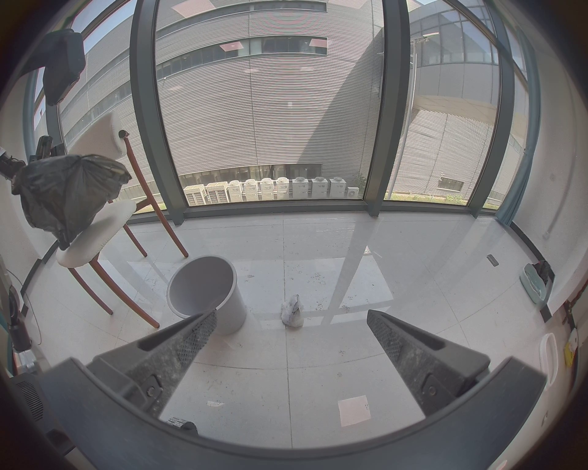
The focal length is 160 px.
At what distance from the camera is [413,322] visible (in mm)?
395
